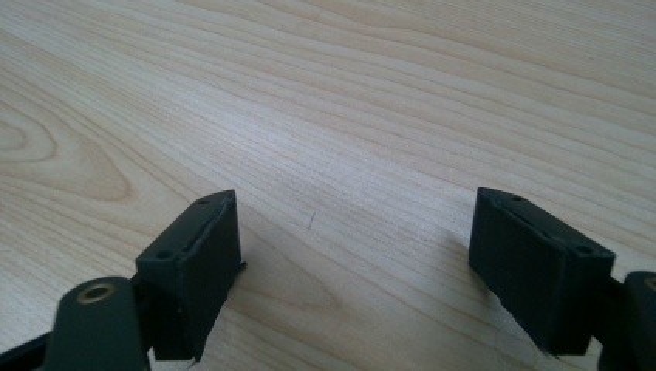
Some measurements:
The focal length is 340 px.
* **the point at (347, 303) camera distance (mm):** 97
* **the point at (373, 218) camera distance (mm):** 110
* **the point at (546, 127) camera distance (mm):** 130
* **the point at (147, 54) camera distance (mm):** 151
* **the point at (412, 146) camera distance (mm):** 125
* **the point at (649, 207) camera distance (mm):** 112
